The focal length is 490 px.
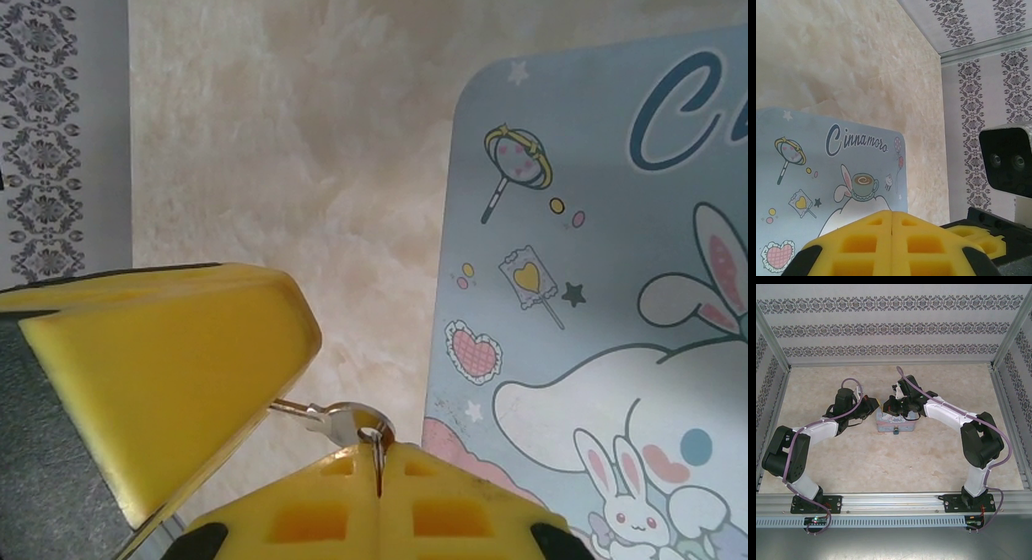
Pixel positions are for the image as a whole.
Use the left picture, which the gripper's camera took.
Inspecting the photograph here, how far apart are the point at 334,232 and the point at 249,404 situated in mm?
221

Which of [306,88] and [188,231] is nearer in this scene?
[306,88]

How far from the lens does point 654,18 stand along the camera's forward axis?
16.4 centimetres

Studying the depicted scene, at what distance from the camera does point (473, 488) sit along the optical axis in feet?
0.237

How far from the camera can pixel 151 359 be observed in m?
0.072

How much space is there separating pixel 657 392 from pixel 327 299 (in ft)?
0.722

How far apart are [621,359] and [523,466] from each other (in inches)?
1.64

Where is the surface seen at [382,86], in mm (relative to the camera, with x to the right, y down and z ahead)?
(5, -102, 256)

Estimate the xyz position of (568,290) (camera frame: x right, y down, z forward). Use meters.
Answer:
(0.047, 0.002, 0.116)

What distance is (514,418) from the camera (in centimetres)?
13.0

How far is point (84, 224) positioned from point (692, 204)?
24.16 inches

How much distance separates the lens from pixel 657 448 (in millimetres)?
105

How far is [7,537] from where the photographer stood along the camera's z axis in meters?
0.079

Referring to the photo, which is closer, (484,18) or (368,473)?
(368,473)

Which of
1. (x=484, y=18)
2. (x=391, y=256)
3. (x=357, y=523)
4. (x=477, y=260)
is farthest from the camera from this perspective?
(x=391, y=256)

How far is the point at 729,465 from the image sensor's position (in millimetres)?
95

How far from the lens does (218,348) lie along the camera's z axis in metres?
0.076
